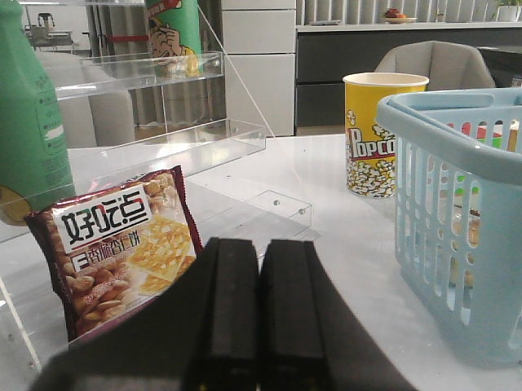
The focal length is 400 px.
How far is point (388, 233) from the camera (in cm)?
51.9
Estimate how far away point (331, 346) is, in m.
0.072
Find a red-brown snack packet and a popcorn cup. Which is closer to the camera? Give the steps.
Red-brown snack packet: pixel (117, 243), depth ~ 34.8 cm
Popcorn cup: pixel (370, 144), depth ~ 58.7 cm
Compare the depths: 34.8 < 58.7
Answer: red-brown snack packet
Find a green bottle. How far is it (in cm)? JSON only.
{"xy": [35, 170], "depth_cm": 33.6}
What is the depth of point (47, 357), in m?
0.339
